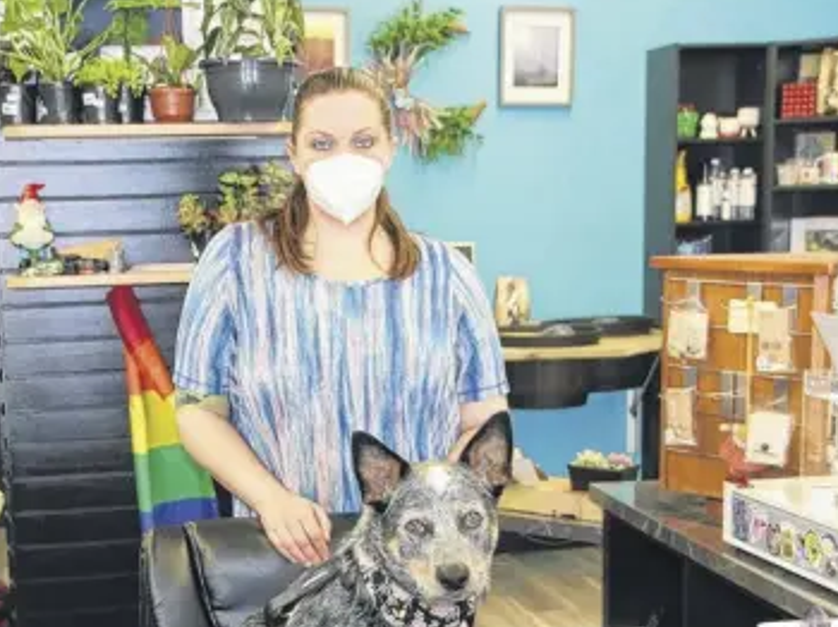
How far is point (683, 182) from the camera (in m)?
5.891
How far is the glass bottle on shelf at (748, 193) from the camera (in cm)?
595.3
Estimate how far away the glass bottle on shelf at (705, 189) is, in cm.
592.2
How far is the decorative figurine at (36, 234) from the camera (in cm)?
329.7
